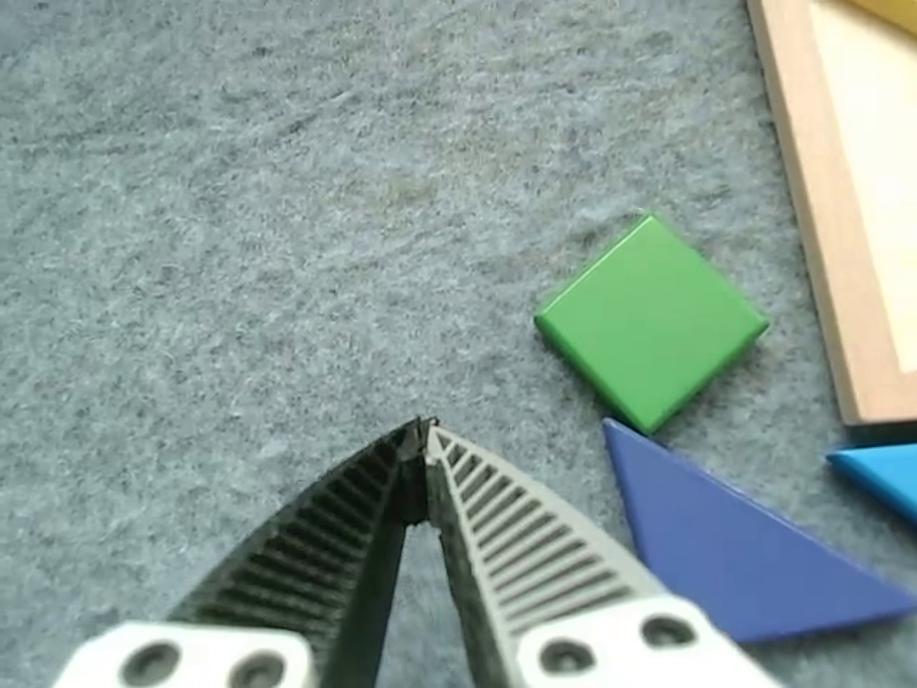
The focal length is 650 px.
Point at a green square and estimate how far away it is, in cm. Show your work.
Location: (652, 320)
Edges: (587, 381), (711, 266)
Apparent size = √((711 - 587)² + (381 - 266)²) = 169 px
Physical size ≈ 3.6 cm
Depth = focal length · physical size / apparent size = 650 · 3.6 / 169 = 13.8 cm
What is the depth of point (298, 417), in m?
0.15
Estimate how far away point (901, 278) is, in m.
0.14
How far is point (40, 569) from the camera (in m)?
0.16
